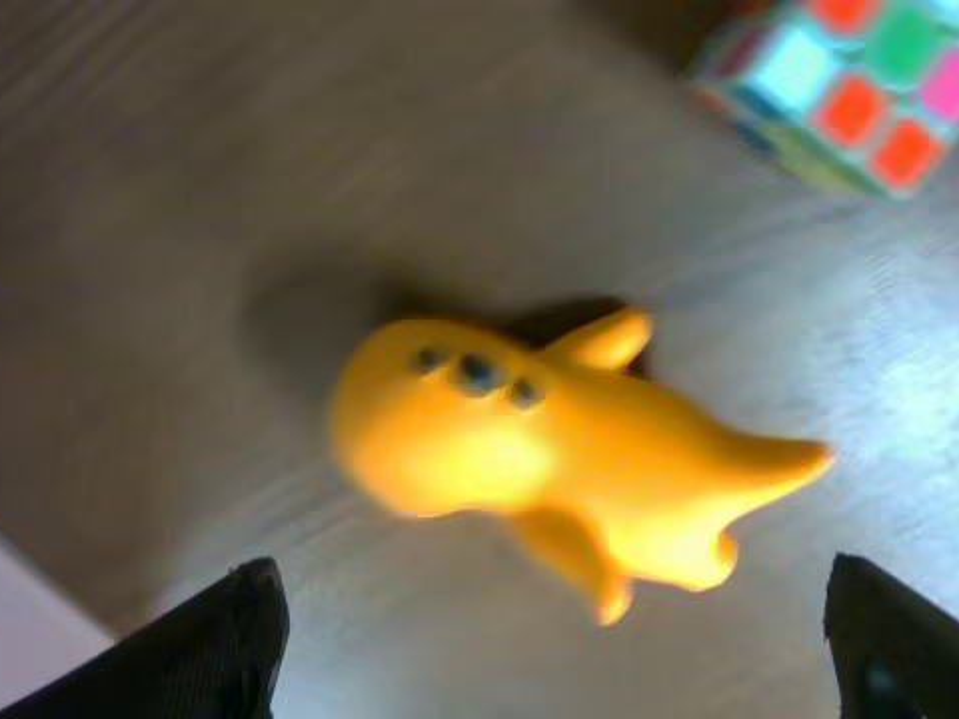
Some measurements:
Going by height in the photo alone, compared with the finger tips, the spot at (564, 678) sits lower.
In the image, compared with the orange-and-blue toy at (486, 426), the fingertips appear lower.
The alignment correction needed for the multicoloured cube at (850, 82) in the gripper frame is 78 millimetres right and 67 millimetres up.
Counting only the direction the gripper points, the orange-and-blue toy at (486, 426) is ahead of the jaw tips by 82 millimetres.
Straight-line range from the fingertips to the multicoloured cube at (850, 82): 147 millimetres.
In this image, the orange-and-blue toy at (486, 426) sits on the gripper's left.
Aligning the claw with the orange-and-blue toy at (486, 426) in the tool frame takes 15 millimetres left and 20 millimetres down.
